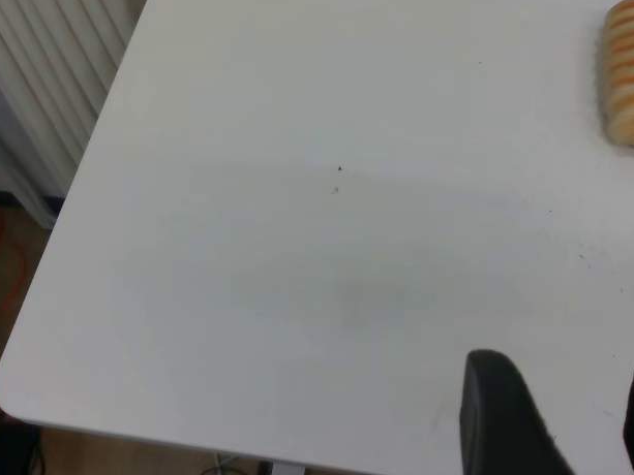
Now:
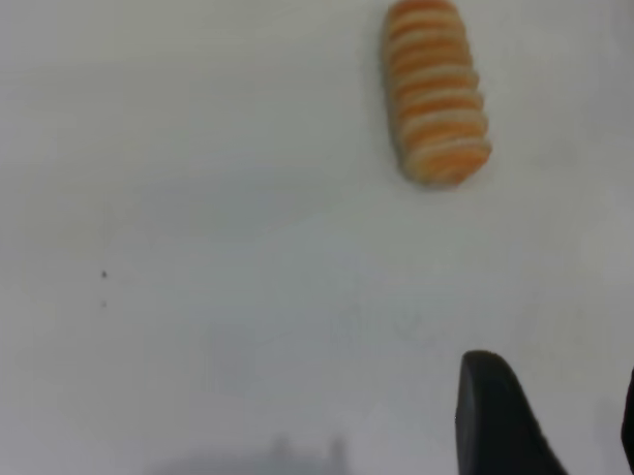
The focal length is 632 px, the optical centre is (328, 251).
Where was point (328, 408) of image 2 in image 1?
[509, 304]
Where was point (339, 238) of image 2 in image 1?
[539, 177]
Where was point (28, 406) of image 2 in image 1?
[270, 249]
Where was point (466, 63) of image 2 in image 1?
out of view
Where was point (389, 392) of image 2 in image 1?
[566, 304]
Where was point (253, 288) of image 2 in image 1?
[458, 201]
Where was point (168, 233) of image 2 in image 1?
[395, 150]
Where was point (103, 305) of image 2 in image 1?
[337, 191]
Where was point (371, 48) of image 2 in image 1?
[590, 39]
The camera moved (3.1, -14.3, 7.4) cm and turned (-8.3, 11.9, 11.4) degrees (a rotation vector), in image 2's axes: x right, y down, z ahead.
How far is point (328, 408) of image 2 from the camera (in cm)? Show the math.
Same point in image 1: (509, 304)
Lens distortion: small
Corrected for the turn = (509, 304) rotated by (8.3, -11.9, -11.4) degrees = (372, 190)
Parallax in y = 190 − 408 = -218 px
Pixels from centre = 190 − 251 = -61 px
Depth = (focal length × move down − pixels from centre × move ahead) / parallax = (632 × (-14.3) − (-61) × 7.4) / (-218) = (-9037.6 − (-451.4)) / (-218) = -8586.2 / (-218) = 39.4 cm
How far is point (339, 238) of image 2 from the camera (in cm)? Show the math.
Same point in image 1: (539, 177)
Lens distortion: small
Corrected for the turn = (539, 177) rotated by (8.3, -11.9, -11.4) degrees = (378, 60)
Parallax in y = 60 − 238 = -178 px
Pixels from centre = 60 − 251 = -191 px
Depth = (focal length × move down − pixels from centre × move ahead) / parallax = (632 × (-14.3) − (-191) × 7.4) / (-178) = (-9037.6 − (-1413.4)) / (-178) = -7624.2 / (-178) = 42.8 cm
